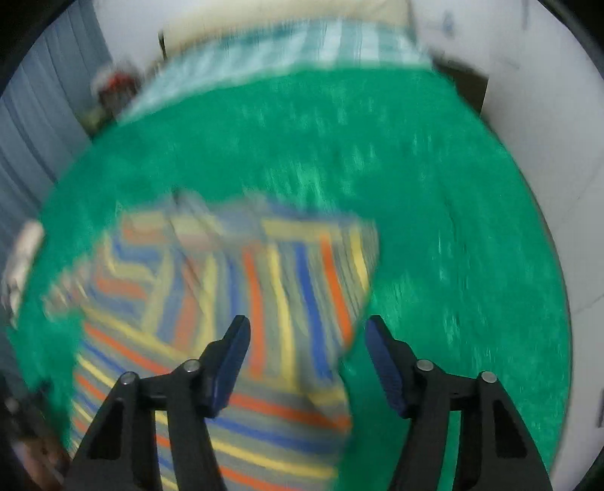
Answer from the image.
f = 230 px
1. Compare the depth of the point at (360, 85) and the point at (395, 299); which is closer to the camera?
point at (395, 299)
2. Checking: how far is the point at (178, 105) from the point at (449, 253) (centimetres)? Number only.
102.8
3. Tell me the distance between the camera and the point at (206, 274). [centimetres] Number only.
25.7
